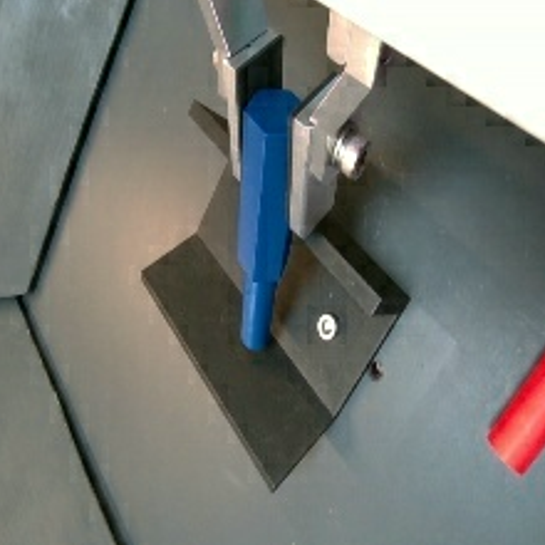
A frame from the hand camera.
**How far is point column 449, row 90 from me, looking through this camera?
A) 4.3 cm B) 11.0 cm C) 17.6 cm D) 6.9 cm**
C)

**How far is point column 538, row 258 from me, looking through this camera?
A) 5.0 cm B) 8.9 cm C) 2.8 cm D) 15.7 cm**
D)

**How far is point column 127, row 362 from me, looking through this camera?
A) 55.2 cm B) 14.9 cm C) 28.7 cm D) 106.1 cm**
C)

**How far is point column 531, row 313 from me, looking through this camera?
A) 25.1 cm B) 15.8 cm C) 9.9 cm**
B)

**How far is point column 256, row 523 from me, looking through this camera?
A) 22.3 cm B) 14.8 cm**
A)

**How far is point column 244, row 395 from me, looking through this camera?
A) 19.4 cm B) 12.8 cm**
A)

